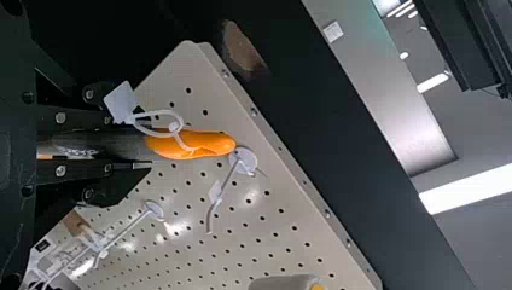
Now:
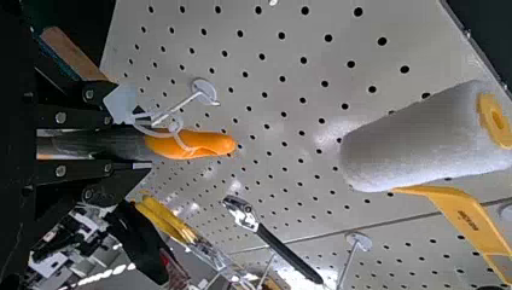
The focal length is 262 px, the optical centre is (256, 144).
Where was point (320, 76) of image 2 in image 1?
[242, 220]
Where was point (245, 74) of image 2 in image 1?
[189, 205]
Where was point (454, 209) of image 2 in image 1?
out of view
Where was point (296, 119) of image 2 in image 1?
[224, 241]
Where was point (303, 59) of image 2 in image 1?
[232, 207]
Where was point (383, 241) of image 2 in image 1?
out of view
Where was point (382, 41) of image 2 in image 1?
[281, 209]
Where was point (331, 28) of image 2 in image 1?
[250, 196]
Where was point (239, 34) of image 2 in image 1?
[187, 182]
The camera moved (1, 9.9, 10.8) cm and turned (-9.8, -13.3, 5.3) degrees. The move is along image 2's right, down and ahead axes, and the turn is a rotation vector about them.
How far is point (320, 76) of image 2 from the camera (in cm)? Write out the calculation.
Same point in image 1: (242, 220)
Lens distortion: small
With the camera's turn undone = (242, 220) rotated by (9.8, 13.3, -5.3) degrees = (308, 172)
Disparity in y = 172 - 76 = 96 px
Pixels from centre = 172 - 144 = 28 px
Depth = (focal length × move down - pixels from centre × move ahead) / disparity = (262 × 9.9 - 28 × 10.8) / 96 = (2593.8 - 302.4) / 96 = 2291.4 / 96 = 23.9 cm
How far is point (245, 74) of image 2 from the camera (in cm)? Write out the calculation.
Same point in image 1: (189, 205)
Lens distortion: small
With the camera's turn undone = (189, 205) rotated by (9.8, 13.3, -5.3) degrees = (256, 161)
Disparity in y = 161 - 74 = 87 px
Pixels from centre = 161 - 144 = 17 px
Depth = (focal length × move down - pixels from centre × move ahead) / disparity = (262 × 9.9 - 17 × 10.8) / 87 = (2593.8 - 183.6) / 87 = 2410.2 / 87 = 27.7 cm
